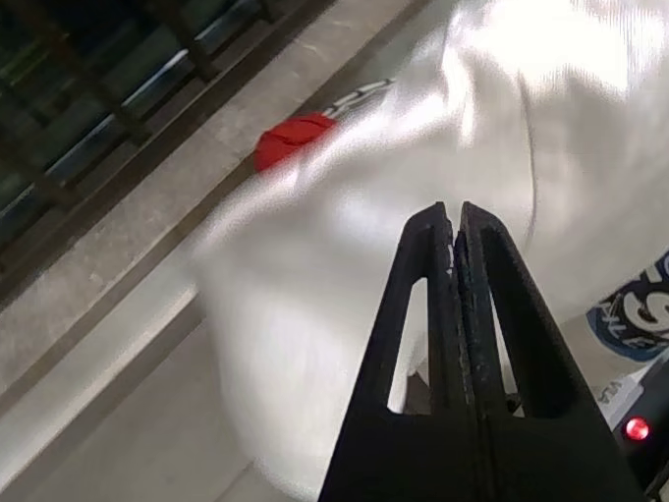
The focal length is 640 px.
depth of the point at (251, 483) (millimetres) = 1034
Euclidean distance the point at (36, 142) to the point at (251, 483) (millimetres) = 594
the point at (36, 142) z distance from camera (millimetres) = 877
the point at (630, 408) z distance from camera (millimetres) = 728
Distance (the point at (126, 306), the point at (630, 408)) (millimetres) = 717
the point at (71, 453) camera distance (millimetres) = 1125
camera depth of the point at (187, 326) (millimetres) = 1138
